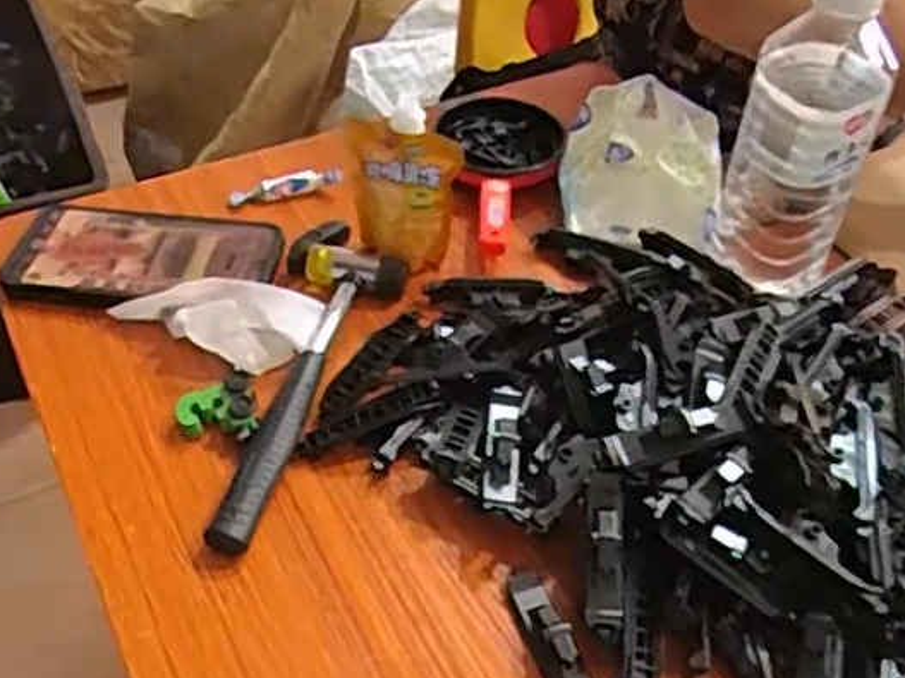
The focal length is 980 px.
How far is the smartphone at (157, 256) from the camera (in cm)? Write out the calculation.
Edge pixels: (11, 249), (274, 273)
Real size parallel to the image plane ≈ 16.3 cm
Size in pixels = √((274 - 11)² + (273 - 249)²) = 264 px
Distance = focal length × real size / size in pixels = 980 × 16.3 / 264 = 60.5 cm
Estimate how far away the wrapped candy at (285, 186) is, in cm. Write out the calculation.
Edge pixels: (228, 200), (341, 174)
Real size parallel to the image plane ≈ 8.0 cm
Size in pixels = √((341 - 228)² + (200 - 174)²) = 116 px
Distance = focal length × real size / size in pixels = 980 × 8.0 / 116 = 67.6 cm
